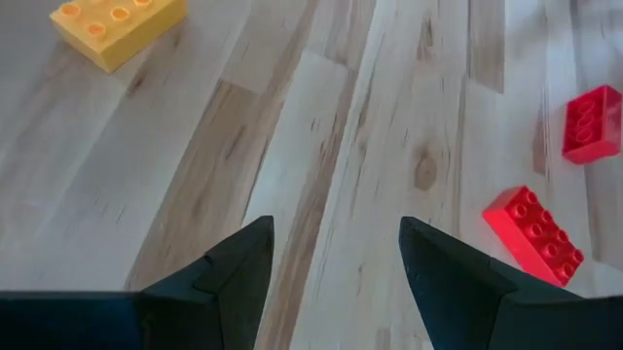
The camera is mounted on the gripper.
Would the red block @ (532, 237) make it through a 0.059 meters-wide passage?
yes
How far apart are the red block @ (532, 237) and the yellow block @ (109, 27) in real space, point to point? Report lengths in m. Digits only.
0.284
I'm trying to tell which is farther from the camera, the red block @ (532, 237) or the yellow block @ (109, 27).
red block
